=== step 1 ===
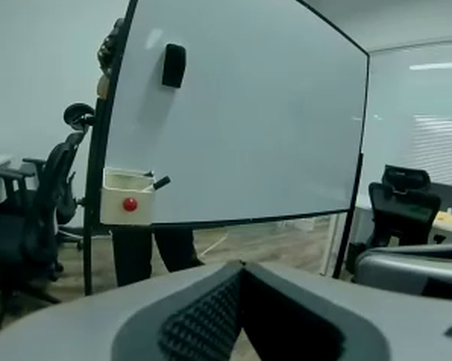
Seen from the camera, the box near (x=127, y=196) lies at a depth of 0.47m.
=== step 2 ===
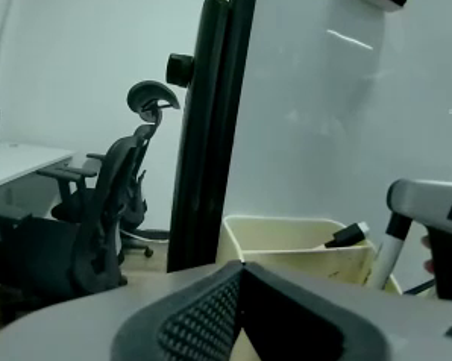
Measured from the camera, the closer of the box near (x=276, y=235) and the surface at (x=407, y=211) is the surface at (x=407, y=211).
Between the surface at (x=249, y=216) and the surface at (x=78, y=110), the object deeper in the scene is the surface at (x=78, y=110).
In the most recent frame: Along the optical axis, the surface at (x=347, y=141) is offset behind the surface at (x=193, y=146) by 0.04m.
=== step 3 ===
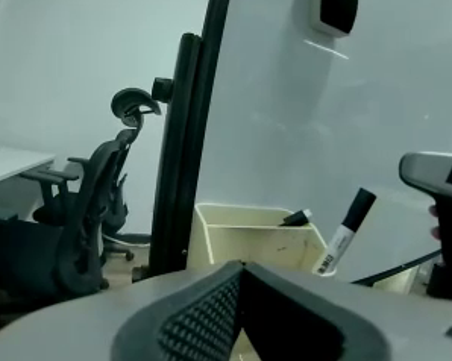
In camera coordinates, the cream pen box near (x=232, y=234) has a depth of 0.20m.
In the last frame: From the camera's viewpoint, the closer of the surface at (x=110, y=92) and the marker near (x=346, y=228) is the marker near (x=346, y=228).
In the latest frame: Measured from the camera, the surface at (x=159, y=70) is 1.60m away.
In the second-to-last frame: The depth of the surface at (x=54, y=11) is 1.21m.
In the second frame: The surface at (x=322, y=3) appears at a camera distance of 0.16m.
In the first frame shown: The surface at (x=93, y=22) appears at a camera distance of 1.58m.
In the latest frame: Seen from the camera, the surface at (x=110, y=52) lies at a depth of 1.45m.
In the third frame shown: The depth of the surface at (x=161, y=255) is 0.23m.
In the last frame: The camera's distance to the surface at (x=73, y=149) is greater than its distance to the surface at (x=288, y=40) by 1.33m.
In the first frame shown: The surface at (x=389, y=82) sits 2.20m from the camera.
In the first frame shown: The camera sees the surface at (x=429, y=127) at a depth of 1.91m.
